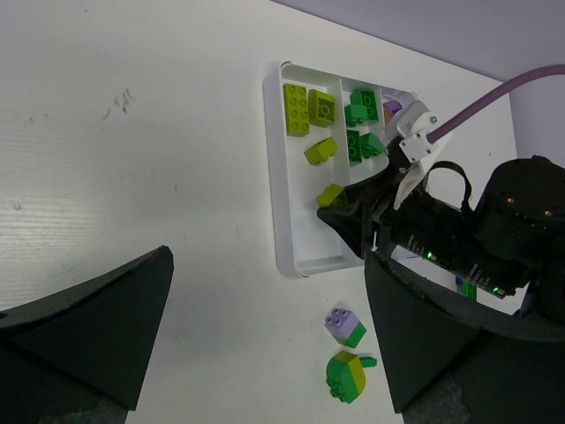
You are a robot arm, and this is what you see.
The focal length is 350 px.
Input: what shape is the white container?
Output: It's a rectangle with rounded corners.
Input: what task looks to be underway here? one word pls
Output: Sorting
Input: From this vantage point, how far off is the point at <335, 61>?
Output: 0.526 m
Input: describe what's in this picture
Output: A black robot arm is reaching into a white divided container holding yellow and green toy bricks, with a few more bricks lying on a pale tabletop.
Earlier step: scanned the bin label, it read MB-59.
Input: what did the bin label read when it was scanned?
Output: It read MB-59
